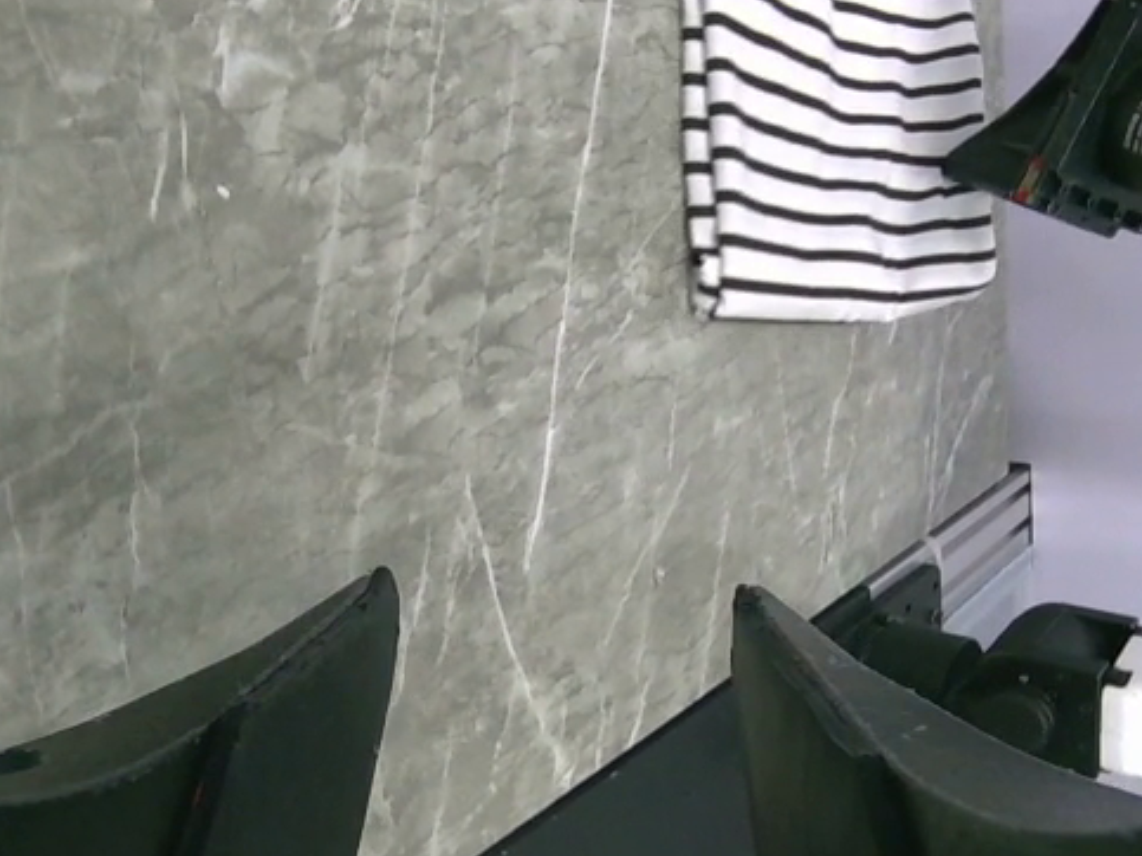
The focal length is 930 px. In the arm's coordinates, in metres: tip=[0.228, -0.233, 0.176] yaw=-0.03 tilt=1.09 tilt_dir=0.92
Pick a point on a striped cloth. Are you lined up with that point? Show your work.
Striped cloth: at (831, 53)
Spot straight below the gripper: (151, 519)
Error right in the picture ≈ 0.325 m
Error up in the picture ≈ 0.217 m
Picture right, in the arm's axes = (cos(yaw), sin(yaw)) = (cos(-0.03), sin(-0.03)) = (1.000, -0.030)
Picture up, in the arm's axes = (-sin(yaw), cos(yaw)) = (0.030, 1.000)
Move = error right × picture right + error up × picture up = 0.325 × (1.000, -0.030) + 0.217 × (0.030, 1.000) = (0.332, 0.207) m
Goal = tip + move = (0.228, -0.233) + (0.332, 0.207) = (0.560, -0.026) m
Length of the move = √(0.332² + 0.207²) = 0.391 m
Lined up (within 0.02 m)? 0.391 ≥ 0.02, so no
